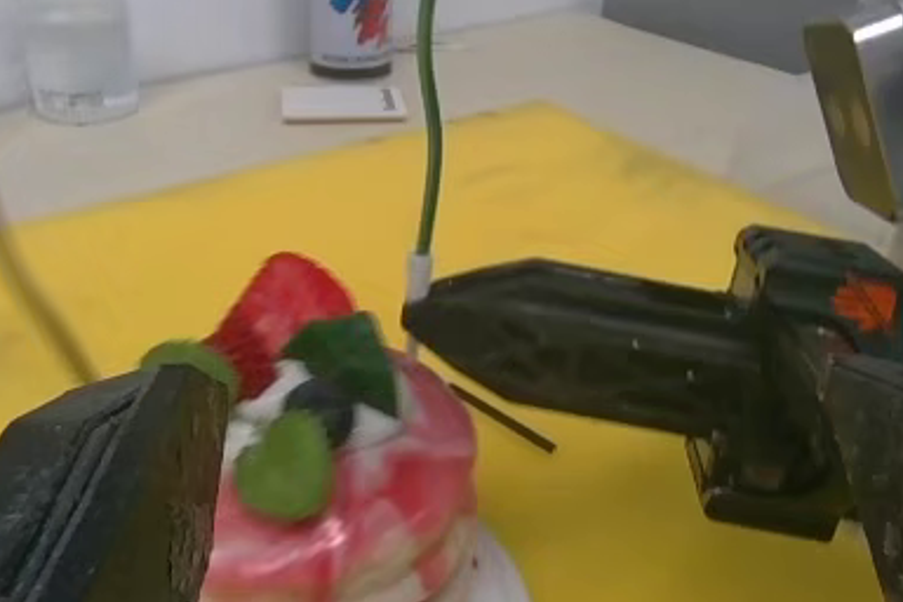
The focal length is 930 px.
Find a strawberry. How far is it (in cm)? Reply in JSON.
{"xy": [290, 292], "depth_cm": 19.3}
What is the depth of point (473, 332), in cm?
19.7
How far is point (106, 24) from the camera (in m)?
0.571
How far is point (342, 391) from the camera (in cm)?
17.9
